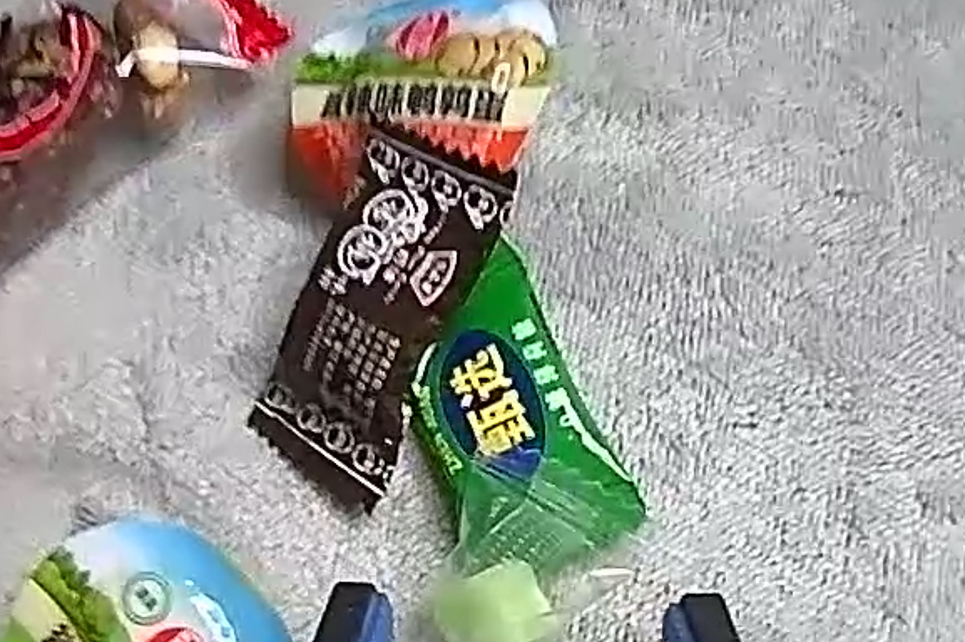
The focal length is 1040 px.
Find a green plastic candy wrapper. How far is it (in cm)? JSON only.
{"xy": [525, 440], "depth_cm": 14.0}
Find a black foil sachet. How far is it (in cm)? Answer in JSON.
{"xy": [382, 321], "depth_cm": 14.1}
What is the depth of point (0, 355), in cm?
16.8
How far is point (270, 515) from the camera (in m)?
0.150
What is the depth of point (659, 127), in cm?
16.0
